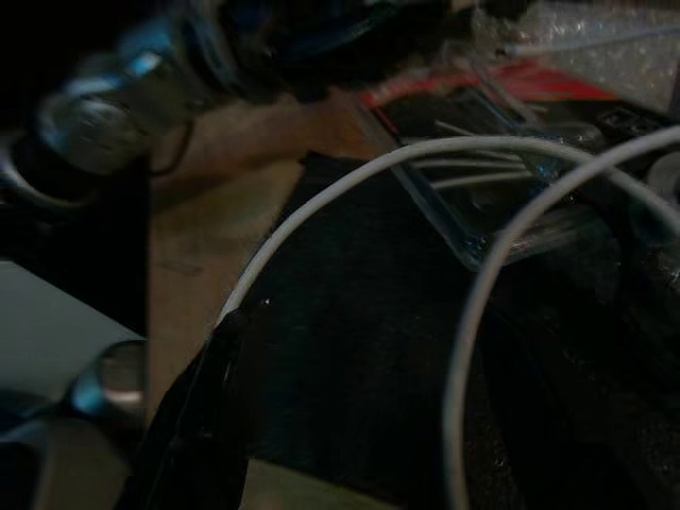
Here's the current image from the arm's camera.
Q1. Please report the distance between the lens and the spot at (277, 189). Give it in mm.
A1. Roughly 292 millimetres.

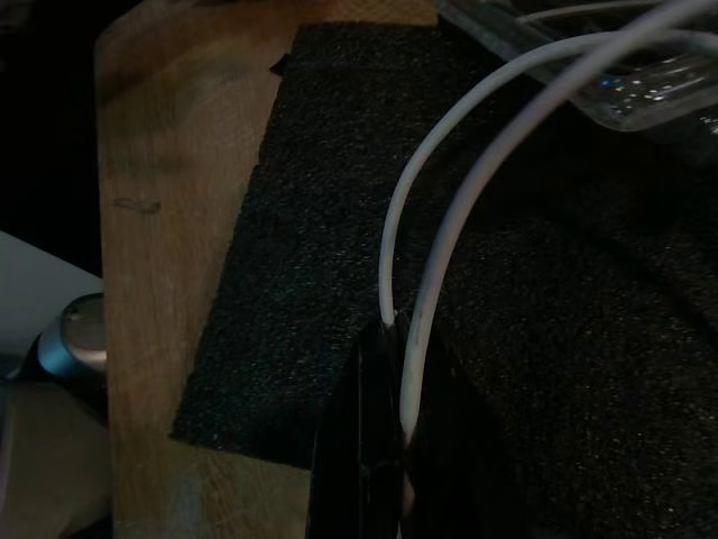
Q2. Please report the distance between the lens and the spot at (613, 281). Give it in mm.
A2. Roughly 105 millimetres.

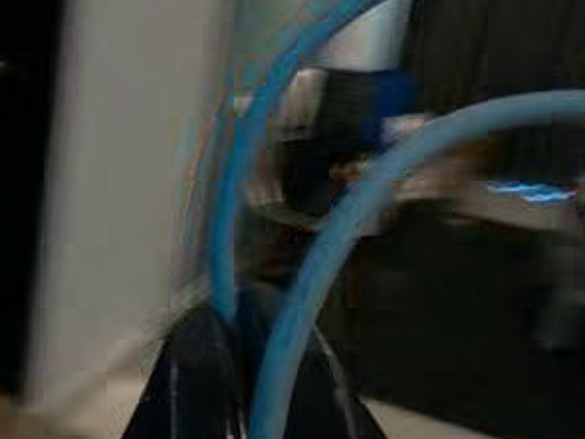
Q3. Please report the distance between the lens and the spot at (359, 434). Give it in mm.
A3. Roughly 79 millimetres.

